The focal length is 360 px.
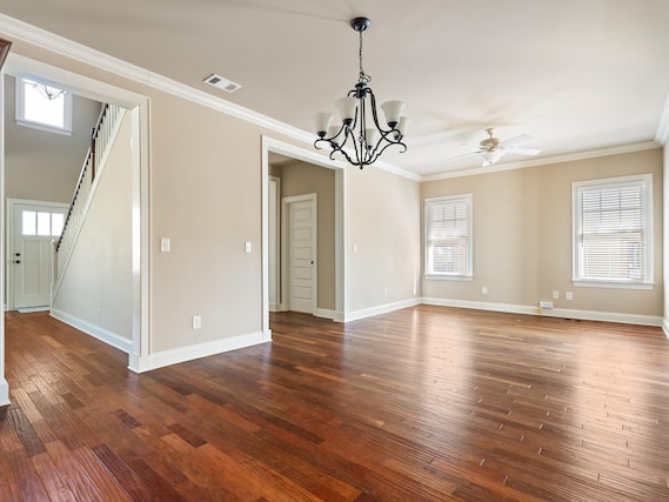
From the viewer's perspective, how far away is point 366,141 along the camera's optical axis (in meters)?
3.24

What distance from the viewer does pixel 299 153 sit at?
194 inches

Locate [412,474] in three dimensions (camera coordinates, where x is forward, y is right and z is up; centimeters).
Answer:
(177, 38, -108)

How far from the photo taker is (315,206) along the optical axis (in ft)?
20.8

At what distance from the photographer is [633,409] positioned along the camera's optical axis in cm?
249

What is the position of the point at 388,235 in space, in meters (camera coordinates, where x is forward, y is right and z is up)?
(6.69, 0.99, 0.28)

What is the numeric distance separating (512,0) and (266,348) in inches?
148

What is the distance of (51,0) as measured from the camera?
2.34 m

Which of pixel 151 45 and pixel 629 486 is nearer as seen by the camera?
pixel 629 486

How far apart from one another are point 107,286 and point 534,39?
16.1 ft

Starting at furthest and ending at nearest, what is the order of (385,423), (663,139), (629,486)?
(663,139), (385,423), (629,486)

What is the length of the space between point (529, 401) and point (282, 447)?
5.93ft

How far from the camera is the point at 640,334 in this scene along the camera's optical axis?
4779mm

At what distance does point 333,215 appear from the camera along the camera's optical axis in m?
6.09

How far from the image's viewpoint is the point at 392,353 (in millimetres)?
3912

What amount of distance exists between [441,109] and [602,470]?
11.7 ft

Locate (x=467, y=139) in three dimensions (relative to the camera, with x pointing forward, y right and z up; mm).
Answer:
(4990, 1819, 1531)

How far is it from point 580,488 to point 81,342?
16.1ft

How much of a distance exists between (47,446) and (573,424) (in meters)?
3.10

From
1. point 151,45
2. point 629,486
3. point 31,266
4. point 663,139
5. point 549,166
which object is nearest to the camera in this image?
point 629,486

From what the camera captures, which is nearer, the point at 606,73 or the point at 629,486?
the point at 629,486

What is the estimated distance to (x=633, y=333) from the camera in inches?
191

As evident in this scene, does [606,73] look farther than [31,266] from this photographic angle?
No
